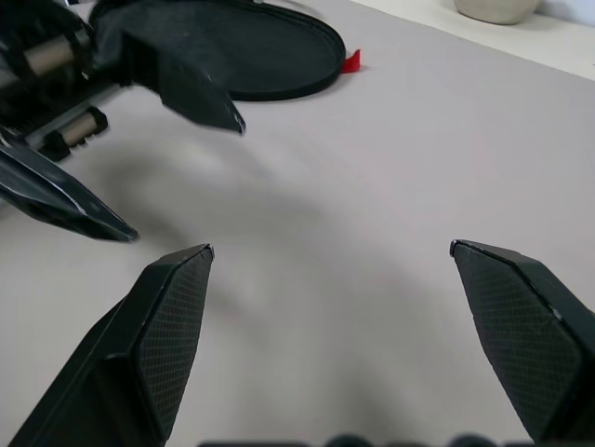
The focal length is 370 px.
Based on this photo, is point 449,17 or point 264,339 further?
point 449,17

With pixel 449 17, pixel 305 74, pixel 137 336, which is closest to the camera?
pixel 137 336

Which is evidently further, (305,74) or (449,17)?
(449,17)

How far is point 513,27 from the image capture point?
0.51 meters

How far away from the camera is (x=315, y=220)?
0.738 ft

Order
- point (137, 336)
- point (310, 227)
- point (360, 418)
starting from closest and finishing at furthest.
point (137, 336) → point (360, 418) → point (310, 227)

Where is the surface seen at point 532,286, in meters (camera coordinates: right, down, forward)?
(0.046, 0.012, 0.070)

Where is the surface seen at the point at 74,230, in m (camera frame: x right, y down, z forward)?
(-0.074, 0.002, 0.124)

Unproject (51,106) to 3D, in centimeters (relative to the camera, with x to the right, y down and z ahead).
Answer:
(-10.4, -5.0, 15.6)

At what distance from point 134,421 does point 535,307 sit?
7.6 cm

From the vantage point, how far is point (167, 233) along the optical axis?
214mm

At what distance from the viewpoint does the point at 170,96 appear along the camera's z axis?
0.19 meters

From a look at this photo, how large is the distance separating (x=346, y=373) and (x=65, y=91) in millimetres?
174

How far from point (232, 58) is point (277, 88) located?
75 millimetres

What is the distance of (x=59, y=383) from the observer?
0.06 metres

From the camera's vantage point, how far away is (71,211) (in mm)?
119

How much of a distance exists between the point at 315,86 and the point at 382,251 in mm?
197

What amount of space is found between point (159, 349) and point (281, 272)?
0.13 m

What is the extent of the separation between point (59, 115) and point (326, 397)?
0.545 feet

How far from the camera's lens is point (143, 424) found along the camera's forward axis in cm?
6.5

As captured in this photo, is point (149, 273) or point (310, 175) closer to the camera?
point (149, 273)

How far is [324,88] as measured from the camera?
349 millimetres

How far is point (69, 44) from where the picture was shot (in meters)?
0.15
